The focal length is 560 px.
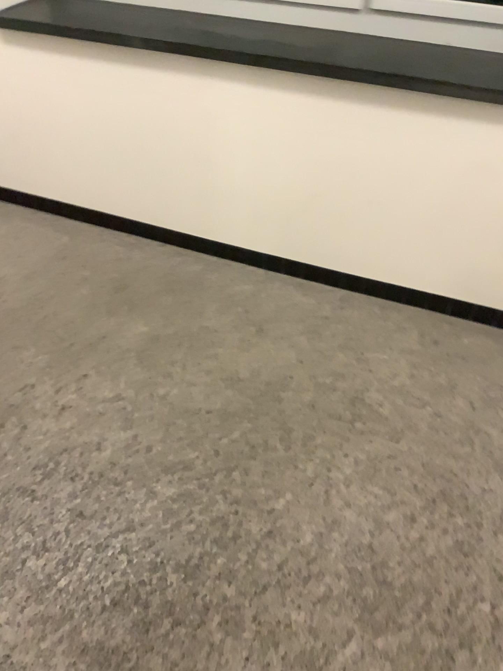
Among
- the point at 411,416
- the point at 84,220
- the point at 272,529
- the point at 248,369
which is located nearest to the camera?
the point at 272,529

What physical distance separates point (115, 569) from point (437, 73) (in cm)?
208

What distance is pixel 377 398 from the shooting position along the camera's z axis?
221 cm

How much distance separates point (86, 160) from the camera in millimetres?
2768

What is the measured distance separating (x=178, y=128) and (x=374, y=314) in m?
1.21

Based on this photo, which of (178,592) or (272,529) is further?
(272,529)

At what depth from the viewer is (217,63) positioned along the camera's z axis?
218cm

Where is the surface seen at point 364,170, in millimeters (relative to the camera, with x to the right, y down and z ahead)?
(458, -636, 2250)

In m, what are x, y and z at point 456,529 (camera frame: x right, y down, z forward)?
(0.66, 0.65, 1.80)

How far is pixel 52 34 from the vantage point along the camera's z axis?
2490mm

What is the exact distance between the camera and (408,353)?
2.39 m

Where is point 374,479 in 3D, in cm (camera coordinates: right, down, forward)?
(43, 52, 194)

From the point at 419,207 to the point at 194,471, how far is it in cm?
136

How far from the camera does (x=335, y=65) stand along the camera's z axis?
7.04ft

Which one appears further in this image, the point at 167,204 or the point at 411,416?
the point at 167,204

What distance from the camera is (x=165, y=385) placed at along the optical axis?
88.6 inches

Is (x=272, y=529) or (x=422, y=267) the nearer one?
(x=272, y=529)

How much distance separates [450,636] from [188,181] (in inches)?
80.9

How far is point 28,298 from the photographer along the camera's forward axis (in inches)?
104

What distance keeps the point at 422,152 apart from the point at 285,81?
58 centimetres

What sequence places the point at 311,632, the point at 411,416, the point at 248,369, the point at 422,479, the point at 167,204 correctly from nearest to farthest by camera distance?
the point at 311,632 → the point at 422,479 → the point at 411,416 → the point at 248,369 → the point at 167,204

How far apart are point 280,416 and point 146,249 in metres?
1.27

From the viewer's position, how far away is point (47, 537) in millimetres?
1769
